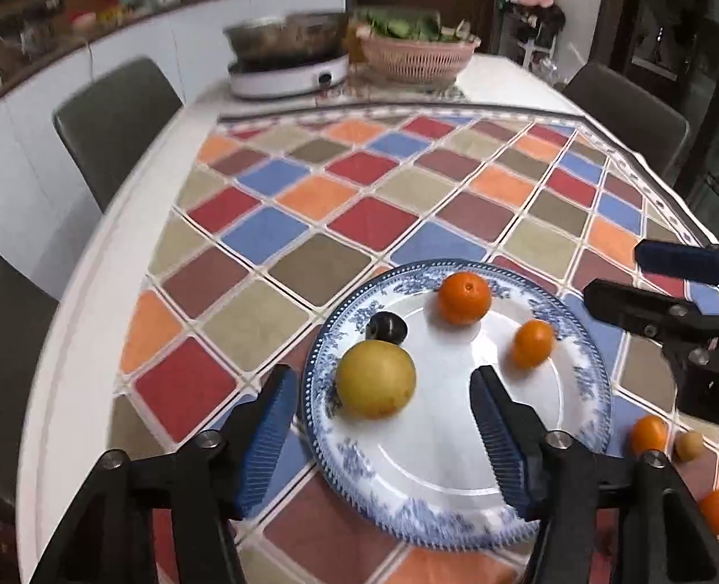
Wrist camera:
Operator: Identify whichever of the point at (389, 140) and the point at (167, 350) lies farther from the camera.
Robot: point at (389, 140)
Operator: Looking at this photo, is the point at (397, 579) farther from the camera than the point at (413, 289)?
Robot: no
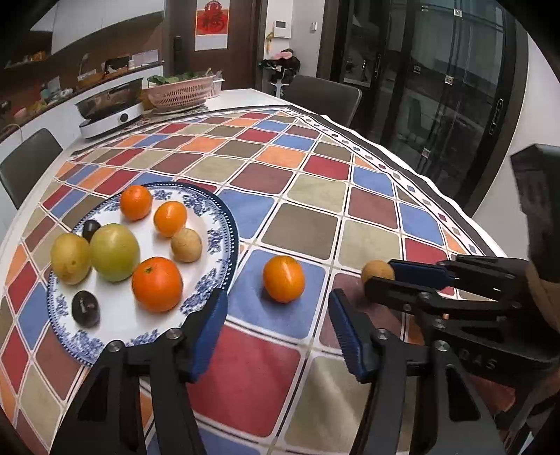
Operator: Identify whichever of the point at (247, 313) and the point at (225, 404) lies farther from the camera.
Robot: point at (247, 313)
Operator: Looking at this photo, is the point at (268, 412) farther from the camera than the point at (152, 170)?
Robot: no
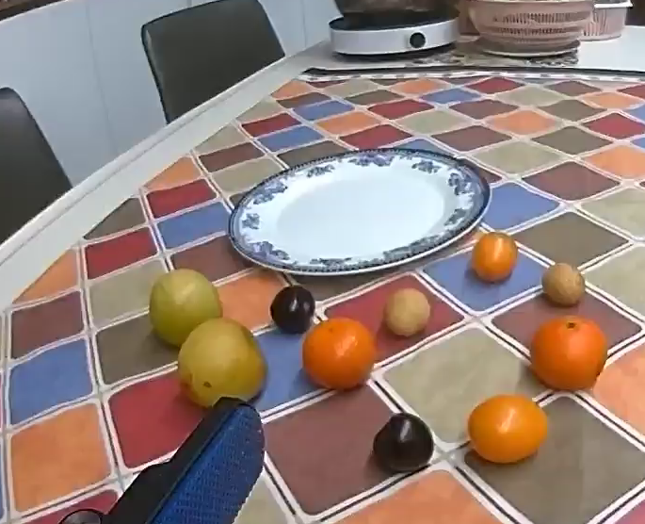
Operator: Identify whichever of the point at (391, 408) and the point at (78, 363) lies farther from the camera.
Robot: point at (78, 363)
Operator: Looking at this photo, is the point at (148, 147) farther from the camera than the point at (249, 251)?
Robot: yes
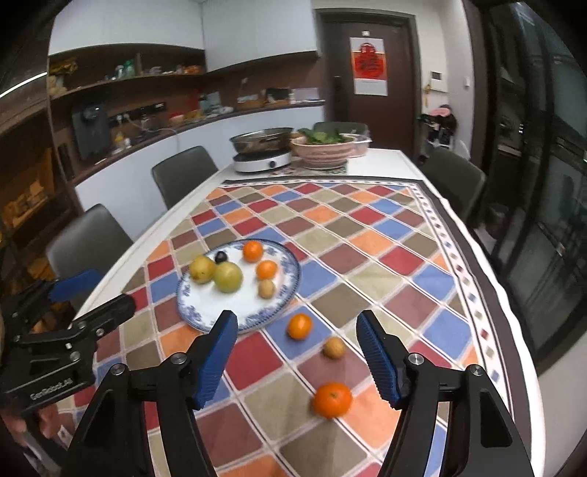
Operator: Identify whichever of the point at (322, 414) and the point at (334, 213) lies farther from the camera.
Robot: point at (334, 213)
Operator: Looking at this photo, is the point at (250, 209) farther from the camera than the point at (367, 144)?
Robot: no
